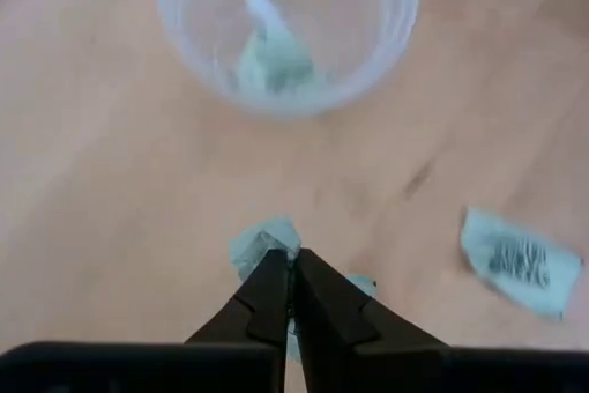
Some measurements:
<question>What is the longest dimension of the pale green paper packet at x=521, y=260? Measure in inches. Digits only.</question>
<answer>2.6</answer>
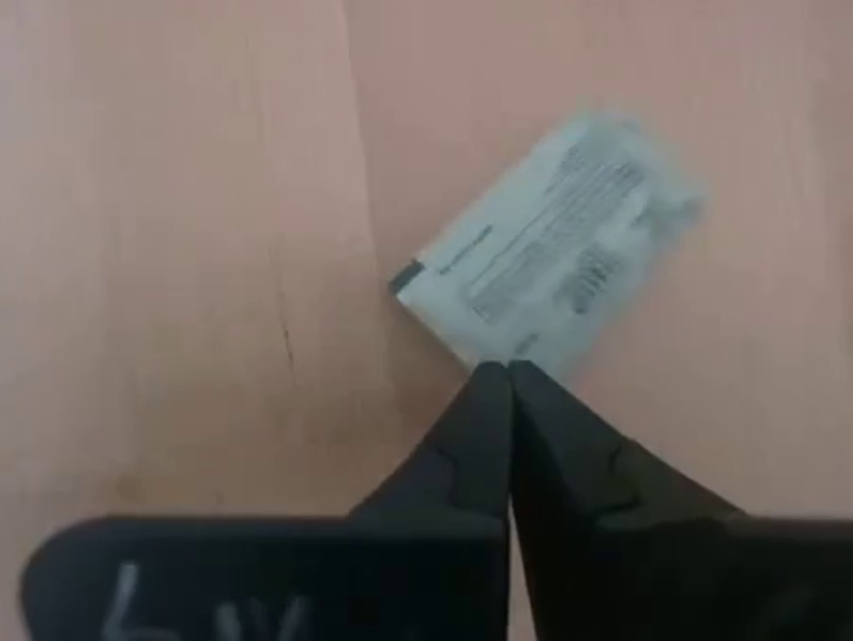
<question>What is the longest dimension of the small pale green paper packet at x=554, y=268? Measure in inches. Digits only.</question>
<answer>2.2</answer>
